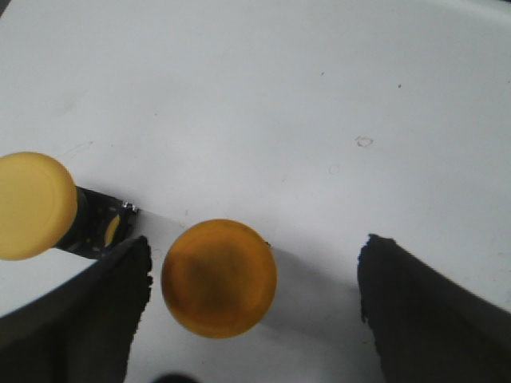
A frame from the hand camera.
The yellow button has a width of 3.9 cm.
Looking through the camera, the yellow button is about 12.9 cm away.
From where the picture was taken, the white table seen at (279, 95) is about 22.9 cm away.
